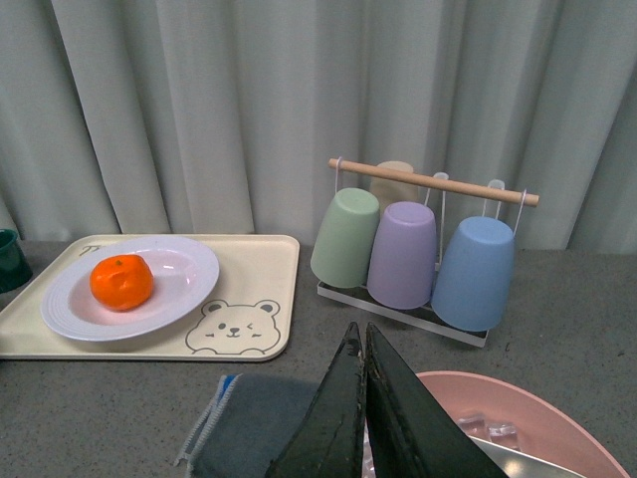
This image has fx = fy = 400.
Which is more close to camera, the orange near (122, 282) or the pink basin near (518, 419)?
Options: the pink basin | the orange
the pink basin
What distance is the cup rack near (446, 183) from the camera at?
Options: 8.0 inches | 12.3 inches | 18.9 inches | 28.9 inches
18.9 inches
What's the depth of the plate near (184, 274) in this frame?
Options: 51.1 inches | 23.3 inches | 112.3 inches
23.3 inches
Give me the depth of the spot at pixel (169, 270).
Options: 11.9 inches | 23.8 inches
23.8 inches
